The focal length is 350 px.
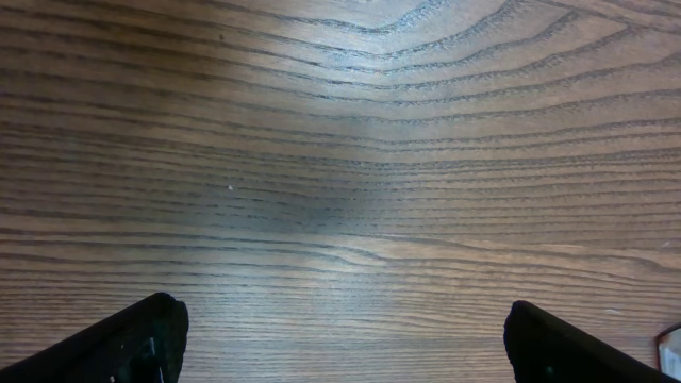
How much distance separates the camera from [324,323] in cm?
19.9

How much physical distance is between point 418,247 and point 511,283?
0.072 meters

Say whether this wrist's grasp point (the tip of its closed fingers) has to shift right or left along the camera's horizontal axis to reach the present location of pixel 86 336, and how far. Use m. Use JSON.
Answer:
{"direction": "left", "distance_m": 0.049}

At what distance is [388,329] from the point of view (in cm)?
21.0

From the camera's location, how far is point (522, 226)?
0.197m

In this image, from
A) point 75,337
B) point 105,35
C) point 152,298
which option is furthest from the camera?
point 105,35

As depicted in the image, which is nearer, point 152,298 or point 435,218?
point 152,298

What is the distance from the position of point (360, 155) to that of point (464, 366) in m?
0.174

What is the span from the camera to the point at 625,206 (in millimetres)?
205

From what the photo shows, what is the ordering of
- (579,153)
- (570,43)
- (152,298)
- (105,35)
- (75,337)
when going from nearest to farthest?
(75,337) → (152,298) → (105,35) → (570,43) → (579,153)

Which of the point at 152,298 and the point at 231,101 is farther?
the point at 231,101

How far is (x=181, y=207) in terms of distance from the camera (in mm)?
157

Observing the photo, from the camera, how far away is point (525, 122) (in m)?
0.171

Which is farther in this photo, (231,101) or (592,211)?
(592,211)

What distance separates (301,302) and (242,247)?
48 mm

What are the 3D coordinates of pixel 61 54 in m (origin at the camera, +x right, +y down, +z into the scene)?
(-0.104, -0.051, 0.127)

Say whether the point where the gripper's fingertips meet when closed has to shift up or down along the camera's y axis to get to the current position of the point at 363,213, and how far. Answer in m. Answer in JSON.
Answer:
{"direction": "up", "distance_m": 0.023}

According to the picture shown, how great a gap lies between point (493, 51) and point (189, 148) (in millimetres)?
140

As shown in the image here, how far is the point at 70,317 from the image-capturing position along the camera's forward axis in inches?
6.67

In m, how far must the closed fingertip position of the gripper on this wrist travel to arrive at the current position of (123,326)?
0.051

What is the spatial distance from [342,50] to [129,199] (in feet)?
0.370

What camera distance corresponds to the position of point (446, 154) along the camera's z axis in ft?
0.558

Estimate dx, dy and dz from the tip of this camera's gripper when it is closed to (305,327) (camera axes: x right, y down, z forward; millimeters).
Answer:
(-20, 44, 103)

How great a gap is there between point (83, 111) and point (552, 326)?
0.564ft

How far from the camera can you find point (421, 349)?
0.223m

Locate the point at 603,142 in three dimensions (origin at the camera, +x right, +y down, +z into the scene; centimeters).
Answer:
(14.0, -2.7, 18.3)

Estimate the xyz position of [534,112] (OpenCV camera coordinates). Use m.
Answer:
(0.095, -0.040, 0.169)
